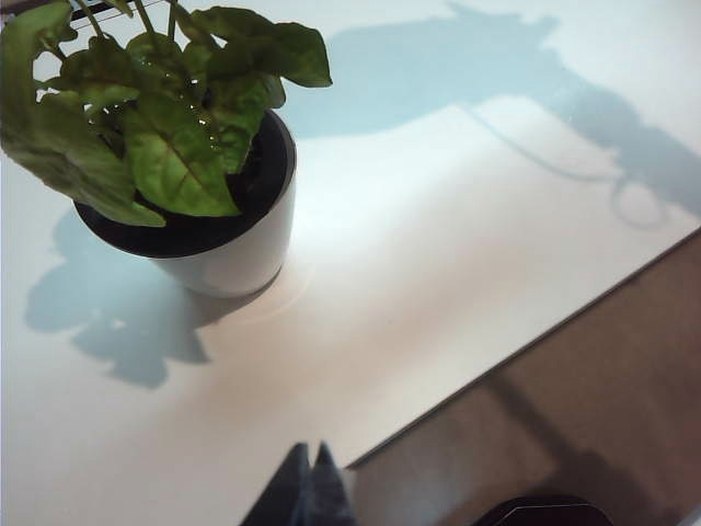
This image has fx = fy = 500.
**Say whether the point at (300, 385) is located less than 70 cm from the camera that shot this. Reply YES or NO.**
YES

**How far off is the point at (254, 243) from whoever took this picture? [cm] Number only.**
32.6

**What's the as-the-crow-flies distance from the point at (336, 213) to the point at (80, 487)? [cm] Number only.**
29.2

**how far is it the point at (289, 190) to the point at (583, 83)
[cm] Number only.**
40.2

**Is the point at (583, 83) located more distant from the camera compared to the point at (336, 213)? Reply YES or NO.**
YES

